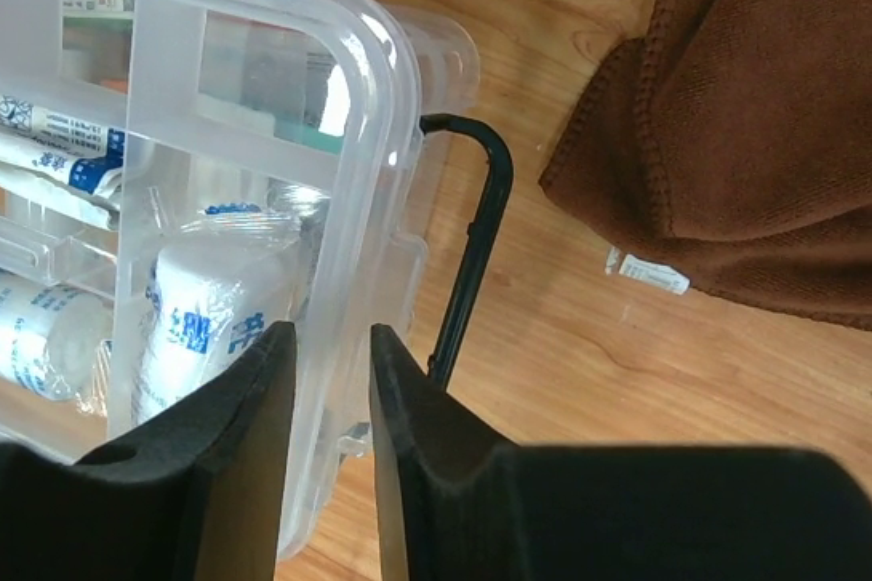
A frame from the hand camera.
Q1. The gripper must shift which way to line up with the brown cloth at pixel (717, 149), left or right? Return JSON.
A1. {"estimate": "right"}

Q2. What's the forward offset of the brown cloth from the fingertips along the tool axis, in inches? Return JSON.
A2. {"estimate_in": 2.6}

